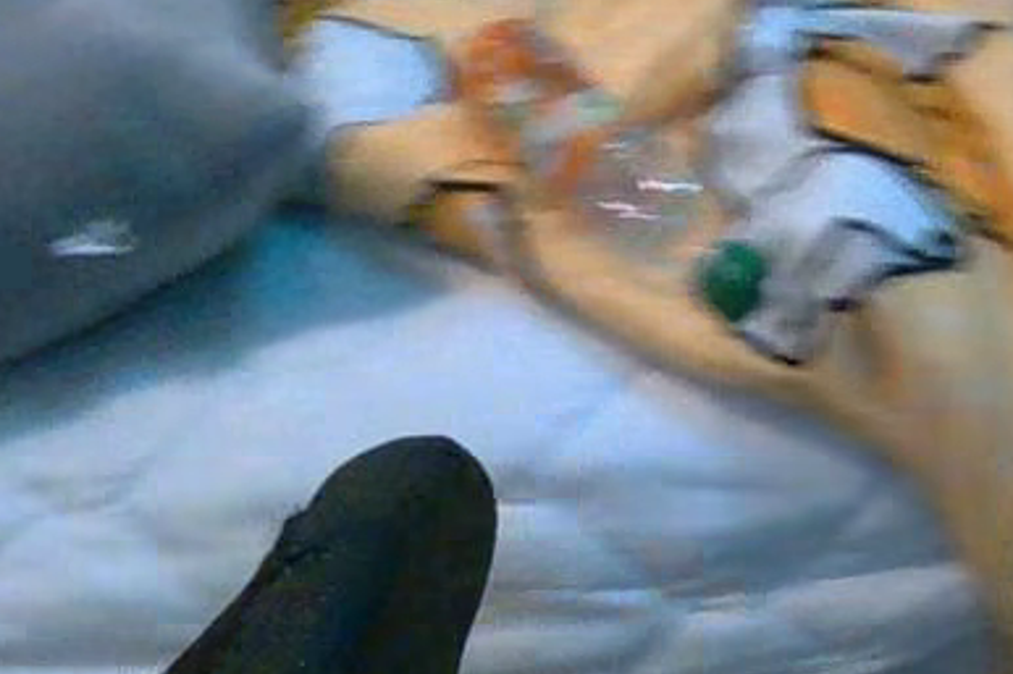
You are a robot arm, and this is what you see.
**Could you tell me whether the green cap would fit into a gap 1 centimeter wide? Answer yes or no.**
no

